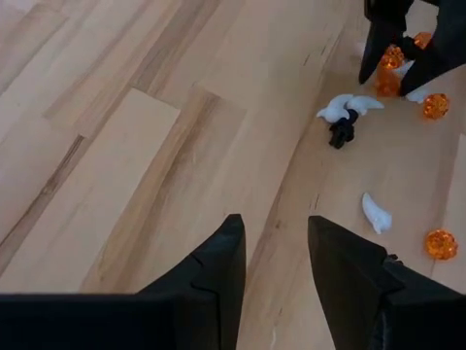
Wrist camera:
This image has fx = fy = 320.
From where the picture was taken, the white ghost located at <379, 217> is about 24.0 centimeters away.
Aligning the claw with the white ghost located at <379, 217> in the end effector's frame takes 8.5 centimeters right and 5.5 centimeters down.
